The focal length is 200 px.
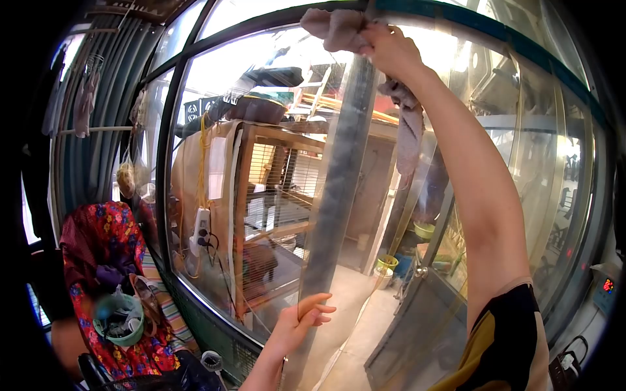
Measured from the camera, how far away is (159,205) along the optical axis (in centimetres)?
76.5

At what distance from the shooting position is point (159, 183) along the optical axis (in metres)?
0.74

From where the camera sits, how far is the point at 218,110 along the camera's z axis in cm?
113.3

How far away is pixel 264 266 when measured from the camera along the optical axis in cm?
147.3

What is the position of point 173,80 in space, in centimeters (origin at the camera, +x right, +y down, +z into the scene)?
(-73.2, -60.1, 62.0)

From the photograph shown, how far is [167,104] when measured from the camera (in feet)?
2.13

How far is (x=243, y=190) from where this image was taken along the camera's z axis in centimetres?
76.7

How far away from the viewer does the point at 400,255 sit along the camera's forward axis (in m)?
2.86

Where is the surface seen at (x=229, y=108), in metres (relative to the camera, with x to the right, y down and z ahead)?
(-0.700, -0.704, 1.235)

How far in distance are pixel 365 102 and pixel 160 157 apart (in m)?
0.95

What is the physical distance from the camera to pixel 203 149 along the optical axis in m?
0.69

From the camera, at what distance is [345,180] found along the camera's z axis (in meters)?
0.39

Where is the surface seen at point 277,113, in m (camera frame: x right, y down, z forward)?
(-0.205, -0.402, 0.809)
